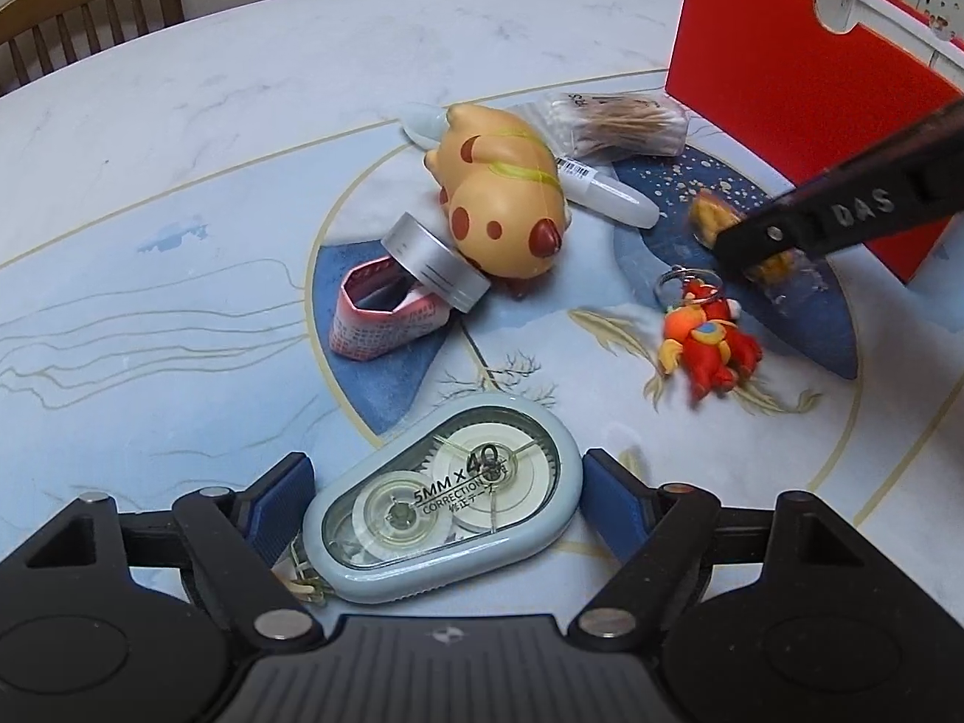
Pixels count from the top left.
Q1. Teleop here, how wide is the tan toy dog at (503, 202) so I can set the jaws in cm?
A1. about 4.6 centimeters

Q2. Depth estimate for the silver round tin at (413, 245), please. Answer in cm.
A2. about 17.9 centimeters

